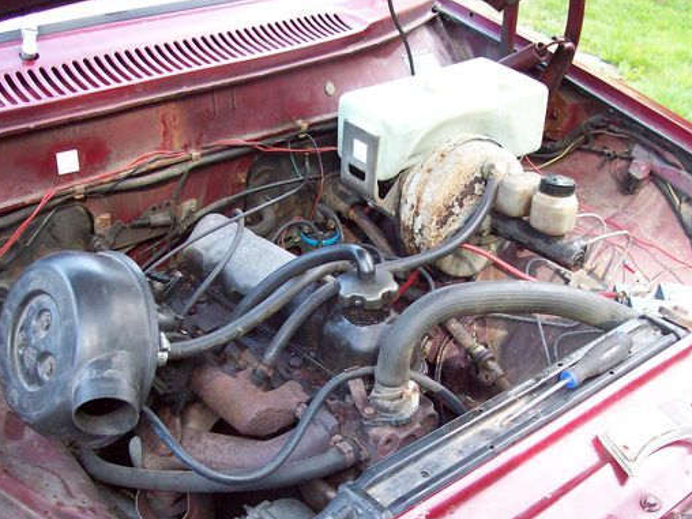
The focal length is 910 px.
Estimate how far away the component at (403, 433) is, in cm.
100.0
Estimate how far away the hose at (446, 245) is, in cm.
121.6
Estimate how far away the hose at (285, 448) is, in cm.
98.5
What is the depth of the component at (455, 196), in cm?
138.4
